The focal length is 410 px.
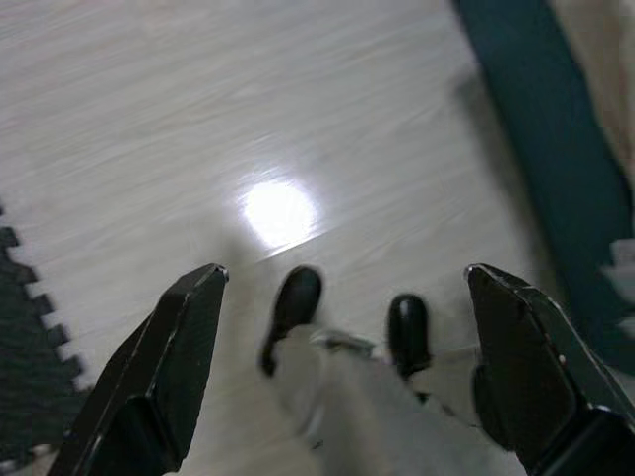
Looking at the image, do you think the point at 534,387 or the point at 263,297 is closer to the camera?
the point at 534,387

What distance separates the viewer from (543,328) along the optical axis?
76 millimetres

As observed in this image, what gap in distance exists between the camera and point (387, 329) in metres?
0.718

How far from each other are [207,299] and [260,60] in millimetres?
677

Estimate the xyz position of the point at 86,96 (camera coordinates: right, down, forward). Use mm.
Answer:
(-382, -230, 654)

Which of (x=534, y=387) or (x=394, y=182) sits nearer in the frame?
(x=534, y=387)

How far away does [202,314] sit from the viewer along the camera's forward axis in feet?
0.294

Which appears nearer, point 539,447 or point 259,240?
point 539,447

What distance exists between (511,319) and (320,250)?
612 millimetres

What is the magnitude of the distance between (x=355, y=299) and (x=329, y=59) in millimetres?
425

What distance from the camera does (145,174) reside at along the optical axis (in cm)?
66.4

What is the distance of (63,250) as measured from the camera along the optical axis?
647 millimetres

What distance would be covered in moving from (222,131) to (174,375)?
654 millimetres

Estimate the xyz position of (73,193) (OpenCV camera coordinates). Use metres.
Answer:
(-0.399, -0.069, 0.648)

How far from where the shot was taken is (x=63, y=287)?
648mm

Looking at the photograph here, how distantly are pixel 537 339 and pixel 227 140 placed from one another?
0.661 metres

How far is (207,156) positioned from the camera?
2.221ft

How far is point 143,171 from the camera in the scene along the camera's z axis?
66.3cm

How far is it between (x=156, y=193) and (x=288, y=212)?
0.221 m

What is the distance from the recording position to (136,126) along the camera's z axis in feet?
2.178

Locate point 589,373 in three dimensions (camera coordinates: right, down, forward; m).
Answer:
(0.046, 0.023, 0.068)
